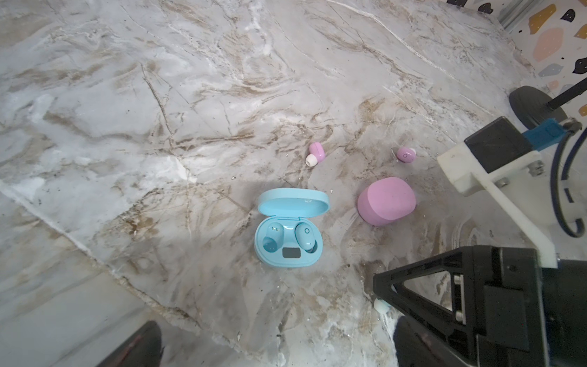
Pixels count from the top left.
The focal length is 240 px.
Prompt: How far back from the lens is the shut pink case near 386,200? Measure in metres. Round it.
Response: 0.24 m

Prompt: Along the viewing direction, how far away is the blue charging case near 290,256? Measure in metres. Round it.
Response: 0.19 m

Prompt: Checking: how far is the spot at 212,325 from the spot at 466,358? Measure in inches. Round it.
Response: 6 in

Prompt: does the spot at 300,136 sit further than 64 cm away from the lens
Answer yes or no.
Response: No

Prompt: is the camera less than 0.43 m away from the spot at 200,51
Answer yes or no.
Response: Yes

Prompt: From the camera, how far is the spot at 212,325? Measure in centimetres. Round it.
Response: 16 cm

